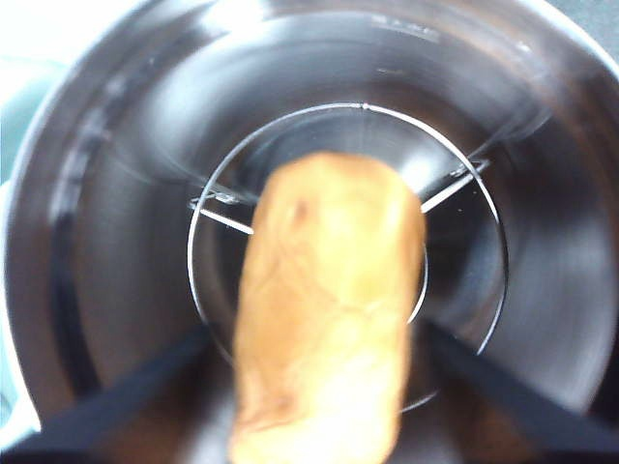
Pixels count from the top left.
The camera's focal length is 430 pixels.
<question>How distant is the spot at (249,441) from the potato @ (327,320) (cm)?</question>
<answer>Approx. 3.1 centimeters</answer>
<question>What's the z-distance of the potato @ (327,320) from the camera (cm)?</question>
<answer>Approx. 9.7 centimeters</answer>
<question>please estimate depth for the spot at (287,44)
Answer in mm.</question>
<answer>Approx. 127 millimeters</answer>
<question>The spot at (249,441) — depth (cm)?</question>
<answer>Approx. 9.4 centimeters</answer>
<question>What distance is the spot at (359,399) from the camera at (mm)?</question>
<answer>Approx. 96 millimeters</answer>
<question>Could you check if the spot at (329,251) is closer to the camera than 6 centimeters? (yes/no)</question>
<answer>No</answer>
